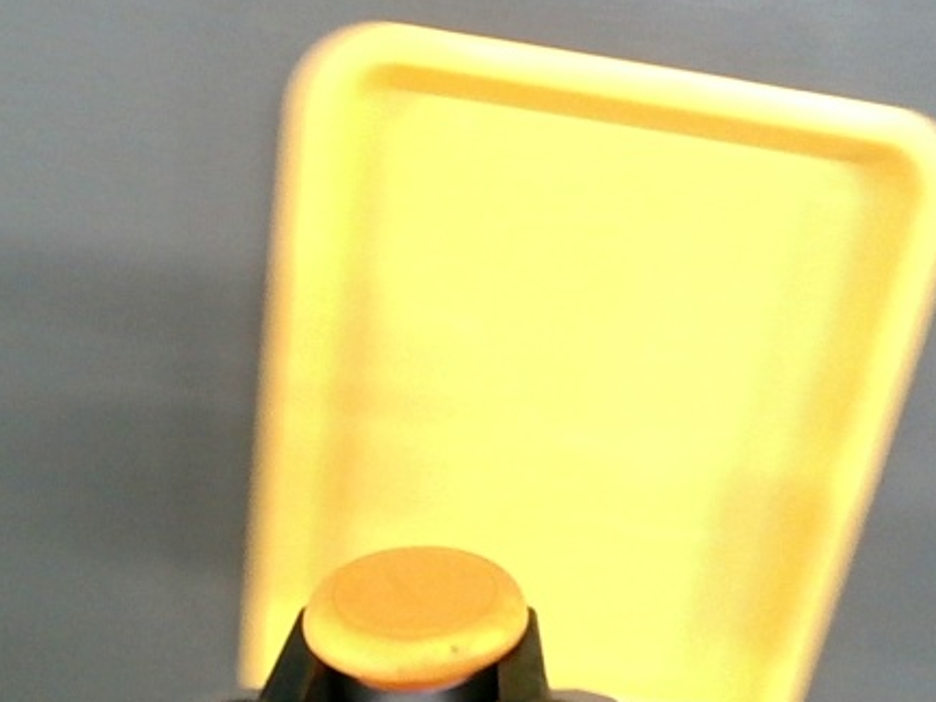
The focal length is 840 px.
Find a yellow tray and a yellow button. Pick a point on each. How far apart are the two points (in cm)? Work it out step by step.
Yellow tray: pixel (601, 304), depth ≈ 37.5 cm
Yellow button: pixel (401, 618), depth ≈ 14.1 cm
Difference in the image plane ≈ 10.3 cm
Depth difference = 37.5 − 14.1 = 23.4 cm
Total distance = √(difference in the image plane² + depth difference²) = √(10.3² + 23.4²) = 25.6 cm
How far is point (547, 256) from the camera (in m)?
0.368
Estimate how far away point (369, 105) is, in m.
0.341
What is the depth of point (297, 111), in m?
0.354
